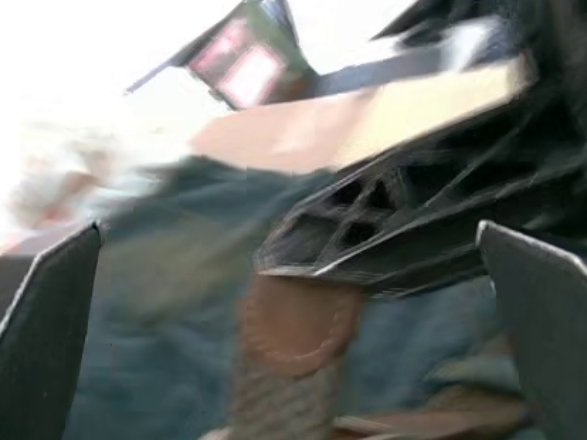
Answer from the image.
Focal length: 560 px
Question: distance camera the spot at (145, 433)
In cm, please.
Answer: About 28 cm

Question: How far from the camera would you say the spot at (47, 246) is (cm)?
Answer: About 8 cm

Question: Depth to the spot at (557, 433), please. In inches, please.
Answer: About 3 in

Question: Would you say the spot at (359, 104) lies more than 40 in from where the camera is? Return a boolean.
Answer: False

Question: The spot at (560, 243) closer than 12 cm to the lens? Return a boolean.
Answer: True

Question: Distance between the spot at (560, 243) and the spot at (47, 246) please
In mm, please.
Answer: About 75 mm

